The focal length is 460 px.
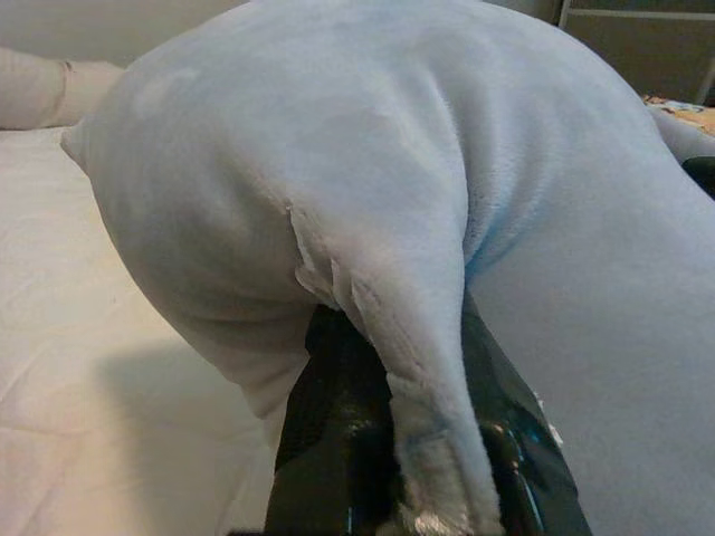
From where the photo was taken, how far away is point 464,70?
10.6 centimetres

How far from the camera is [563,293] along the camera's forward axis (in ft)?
0.320

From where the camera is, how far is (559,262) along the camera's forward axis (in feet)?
0.331

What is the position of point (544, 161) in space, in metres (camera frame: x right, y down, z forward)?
(0.042, -0.025, 0.105)

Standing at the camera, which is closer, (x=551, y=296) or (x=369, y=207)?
(x=369, y=207)

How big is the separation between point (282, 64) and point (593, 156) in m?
0.076

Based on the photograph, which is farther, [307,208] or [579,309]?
[579,309]

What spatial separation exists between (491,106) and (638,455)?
0.074 meters

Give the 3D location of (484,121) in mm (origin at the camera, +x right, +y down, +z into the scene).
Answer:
(27, -32, 100)

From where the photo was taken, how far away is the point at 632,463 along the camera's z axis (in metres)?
0.078

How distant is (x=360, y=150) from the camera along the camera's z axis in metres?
0.077

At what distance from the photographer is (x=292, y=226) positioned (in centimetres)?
7.0

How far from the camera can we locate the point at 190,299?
108 mm

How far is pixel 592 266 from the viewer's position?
0.101 m

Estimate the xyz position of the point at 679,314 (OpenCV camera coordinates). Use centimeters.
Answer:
(6.5, 0.9, 9.3)

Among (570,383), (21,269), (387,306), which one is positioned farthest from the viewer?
(21,269)

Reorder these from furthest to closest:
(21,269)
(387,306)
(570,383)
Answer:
1. (21,269)
2. (570,383)
3. (387,306)

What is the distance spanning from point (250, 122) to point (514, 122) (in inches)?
2.31

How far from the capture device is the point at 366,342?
2.55 inches

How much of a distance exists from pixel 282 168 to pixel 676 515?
83mm

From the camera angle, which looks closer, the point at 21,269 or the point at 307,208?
the point at 307,208

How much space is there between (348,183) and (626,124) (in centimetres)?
8.8
